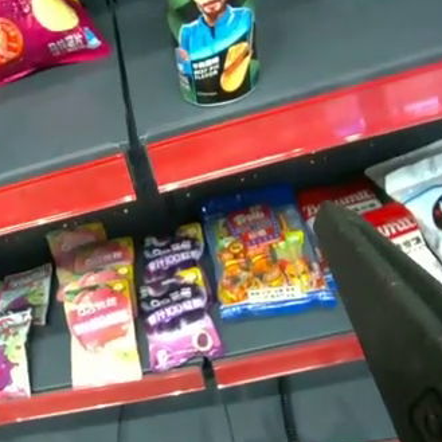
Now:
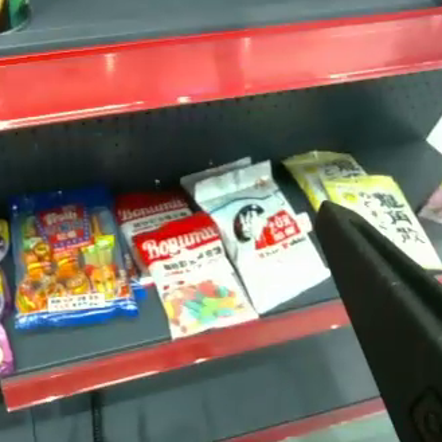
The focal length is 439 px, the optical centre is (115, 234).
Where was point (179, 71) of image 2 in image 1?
[397, 103]
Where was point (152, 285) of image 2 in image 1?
hidden
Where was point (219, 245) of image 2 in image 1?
[418, 235]
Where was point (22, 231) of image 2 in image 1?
[215, 232]
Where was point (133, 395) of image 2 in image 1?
[321, 382]
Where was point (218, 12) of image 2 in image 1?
[432, 44]
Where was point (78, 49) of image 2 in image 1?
[309, 100]
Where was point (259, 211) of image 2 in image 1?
out of view
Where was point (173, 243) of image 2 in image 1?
hidden
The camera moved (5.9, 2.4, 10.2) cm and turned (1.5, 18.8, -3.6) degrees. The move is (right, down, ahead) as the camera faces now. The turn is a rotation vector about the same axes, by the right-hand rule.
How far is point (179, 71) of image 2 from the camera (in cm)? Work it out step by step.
In image 1: (397, 103)
Lens distortion: small
Corrected for the turn = (397, 103) rotated by (-1.5, -18.8, 3.6) degrees = (229, 143)
Shift in y = 143 - 71 = 72 px
Pixels from centre = 143 - 234 = -91 px
Depth = (focal length × move down - pixels from centre × move ahead) / shift = (439 × 2.4 - (-91) × 10.2) / 72 = (1053.6 - (-928.2)) / 72 = 1981.8 / 72 = 27.5 cm
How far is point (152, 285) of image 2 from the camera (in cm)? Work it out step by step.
In image 1: hidden, so can't triangulate
Depth ≈ 62.6 cm
